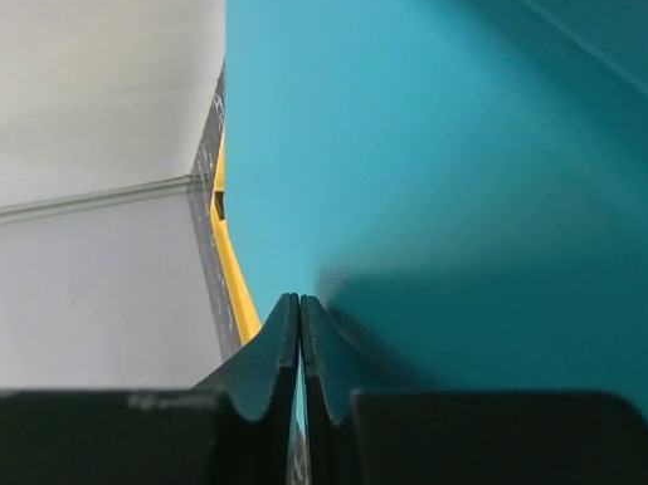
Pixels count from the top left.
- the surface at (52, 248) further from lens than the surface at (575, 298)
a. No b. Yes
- b. Yes
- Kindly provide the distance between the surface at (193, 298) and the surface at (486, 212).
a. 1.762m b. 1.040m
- b. 1.040m
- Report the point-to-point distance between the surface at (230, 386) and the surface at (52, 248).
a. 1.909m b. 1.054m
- b. 1.054m
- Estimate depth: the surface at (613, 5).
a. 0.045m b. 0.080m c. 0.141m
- b. 0.080m
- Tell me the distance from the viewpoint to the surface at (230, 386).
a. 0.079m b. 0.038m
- a. 0.079m
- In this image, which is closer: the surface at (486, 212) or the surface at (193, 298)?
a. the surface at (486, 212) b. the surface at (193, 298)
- a. the surface at (486, 212)
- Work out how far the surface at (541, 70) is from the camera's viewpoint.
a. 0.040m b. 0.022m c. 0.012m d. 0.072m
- d. 0.072m
